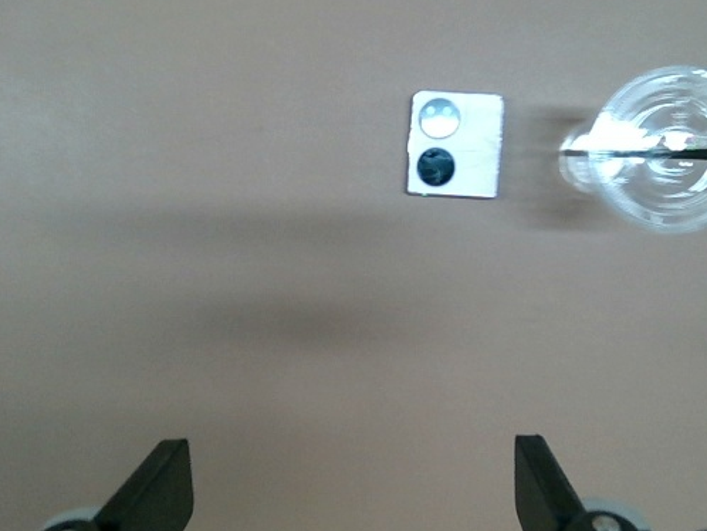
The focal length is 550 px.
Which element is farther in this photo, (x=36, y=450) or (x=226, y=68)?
(x=36, y=450)

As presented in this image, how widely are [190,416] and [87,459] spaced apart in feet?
0.368

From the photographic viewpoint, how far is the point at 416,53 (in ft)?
1.480

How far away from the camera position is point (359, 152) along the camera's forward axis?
18.47 inches

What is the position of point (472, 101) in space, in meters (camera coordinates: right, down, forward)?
(0.099, -0.137, 0.449)

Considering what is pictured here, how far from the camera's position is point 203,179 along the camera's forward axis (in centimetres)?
48.6

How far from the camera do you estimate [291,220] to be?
48.5cm

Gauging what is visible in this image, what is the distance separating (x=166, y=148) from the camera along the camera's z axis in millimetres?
485

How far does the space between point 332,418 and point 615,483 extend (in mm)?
266

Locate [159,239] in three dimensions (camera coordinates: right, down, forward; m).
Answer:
(-0.171, -0.024, 0.498)

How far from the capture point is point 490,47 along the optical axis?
44.4cm

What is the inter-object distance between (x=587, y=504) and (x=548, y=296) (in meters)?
0.202

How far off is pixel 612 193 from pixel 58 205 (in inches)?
17.97

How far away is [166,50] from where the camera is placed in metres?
0.471

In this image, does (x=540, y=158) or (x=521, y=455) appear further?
(x=540, y=158)

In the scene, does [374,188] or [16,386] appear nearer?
[374,188]

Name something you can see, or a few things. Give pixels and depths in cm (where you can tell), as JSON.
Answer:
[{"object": "clear cup", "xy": [677, 168]}, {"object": "phone", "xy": [455, 144], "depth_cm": 45.5}]

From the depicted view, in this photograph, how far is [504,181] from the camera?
46.1 cm
